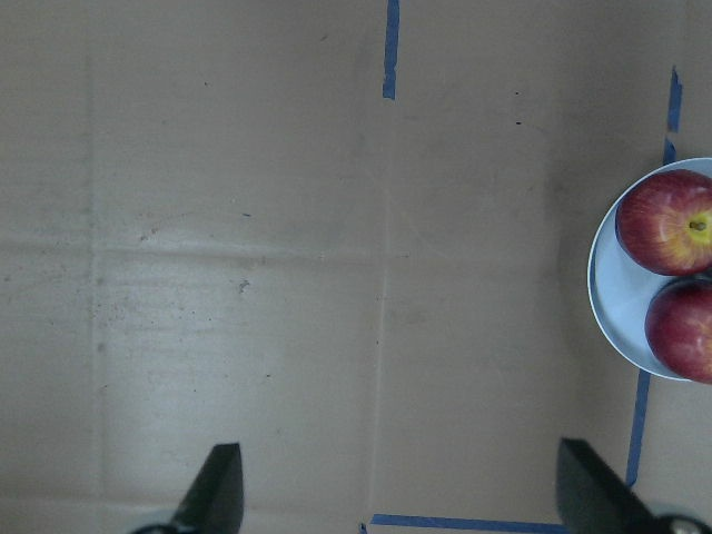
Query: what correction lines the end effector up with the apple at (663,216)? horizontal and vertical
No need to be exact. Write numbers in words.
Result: Right twenty centimetres and up seven centimetres.
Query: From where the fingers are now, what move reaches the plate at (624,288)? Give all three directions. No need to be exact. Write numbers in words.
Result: Right twenty-one centimetres, up one centimetre and forward twenty-eight centimetres.
